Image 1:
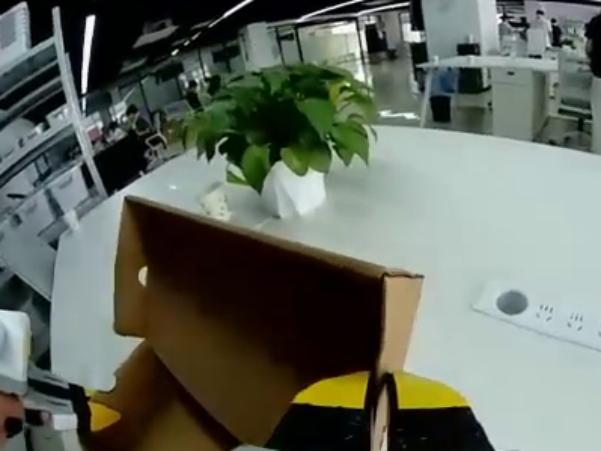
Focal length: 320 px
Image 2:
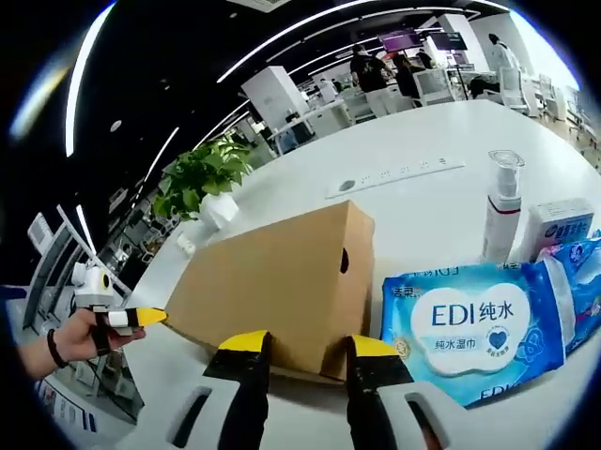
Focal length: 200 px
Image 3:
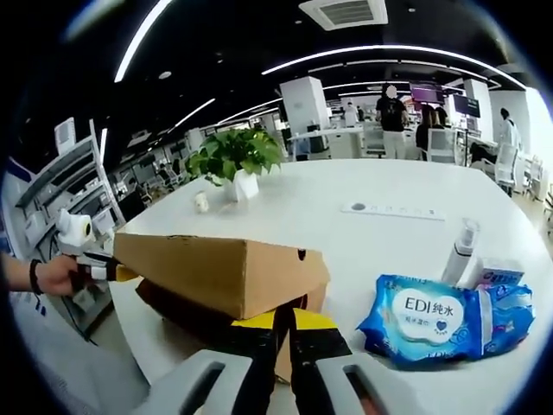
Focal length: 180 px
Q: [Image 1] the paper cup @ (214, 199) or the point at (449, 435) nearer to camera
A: the point at (449, 435)
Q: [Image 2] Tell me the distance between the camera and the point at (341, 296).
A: 122 mm
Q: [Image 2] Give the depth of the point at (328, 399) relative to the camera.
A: 145 mm
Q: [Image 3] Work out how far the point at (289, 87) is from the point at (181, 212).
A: 5556 mm
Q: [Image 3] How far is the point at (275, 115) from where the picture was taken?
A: 5458 mm
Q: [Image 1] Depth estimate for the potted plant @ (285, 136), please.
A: 539 mm
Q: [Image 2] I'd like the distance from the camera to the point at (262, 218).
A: 515 mm
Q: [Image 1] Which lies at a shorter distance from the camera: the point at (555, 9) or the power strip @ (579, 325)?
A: the power strip @ (579, 325)
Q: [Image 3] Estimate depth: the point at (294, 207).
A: 565 mm
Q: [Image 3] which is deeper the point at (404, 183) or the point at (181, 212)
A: the point at (181, 212)
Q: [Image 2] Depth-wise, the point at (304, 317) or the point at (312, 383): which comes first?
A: the point at (304, 317)
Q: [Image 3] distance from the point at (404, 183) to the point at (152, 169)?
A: 6715 mm
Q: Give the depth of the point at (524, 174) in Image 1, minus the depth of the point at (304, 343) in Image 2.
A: 452 mm
